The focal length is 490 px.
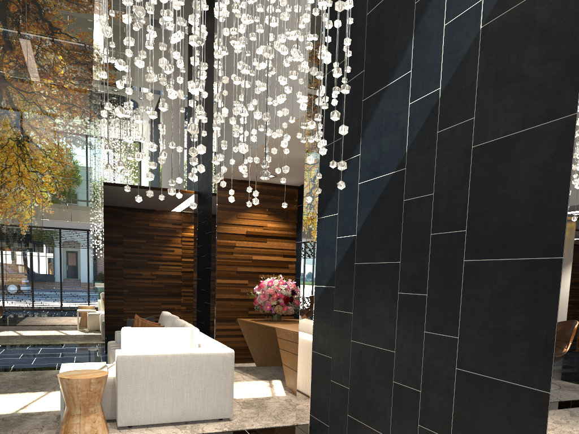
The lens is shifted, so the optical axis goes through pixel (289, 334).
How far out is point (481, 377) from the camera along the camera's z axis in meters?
2.38

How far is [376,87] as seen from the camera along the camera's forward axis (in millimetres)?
3206

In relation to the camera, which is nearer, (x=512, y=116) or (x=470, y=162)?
(x=512, y=116)

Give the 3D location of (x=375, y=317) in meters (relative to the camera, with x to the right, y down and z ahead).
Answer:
(0.58, -0.11, 3.25)

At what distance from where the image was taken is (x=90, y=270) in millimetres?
7927

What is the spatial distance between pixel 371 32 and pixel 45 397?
4.57 meters

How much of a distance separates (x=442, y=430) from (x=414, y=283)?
85cm

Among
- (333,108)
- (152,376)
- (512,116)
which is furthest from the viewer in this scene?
(152,376)

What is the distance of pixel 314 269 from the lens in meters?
4.13

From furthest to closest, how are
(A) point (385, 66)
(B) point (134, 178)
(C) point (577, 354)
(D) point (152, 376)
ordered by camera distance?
(B) point (134, 178), (D) point (152, 376), (A) point (385, 66), (C) point (577, 354)

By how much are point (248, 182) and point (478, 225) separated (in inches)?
215

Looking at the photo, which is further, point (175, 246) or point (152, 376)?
point (175, 246)

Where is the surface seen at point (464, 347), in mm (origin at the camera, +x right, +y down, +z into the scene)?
(893, 70, 2487)

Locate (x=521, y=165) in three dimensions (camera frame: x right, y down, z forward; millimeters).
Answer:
(1020, -744, 2148)

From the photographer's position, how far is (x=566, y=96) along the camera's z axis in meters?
1.94

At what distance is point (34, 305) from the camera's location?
25.2 ft

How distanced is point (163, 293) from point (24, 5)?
5948 millimetres

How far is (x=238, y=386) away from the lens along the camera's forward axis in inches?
237

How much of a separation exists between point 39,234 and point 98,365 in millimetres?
4030

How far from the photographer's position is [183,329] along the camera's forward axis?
4.56 metres

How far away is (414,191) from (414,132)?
34 centimetres

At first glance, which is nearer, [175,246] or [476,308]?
[476,308]

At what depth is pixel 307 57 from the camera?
4193 millimetres
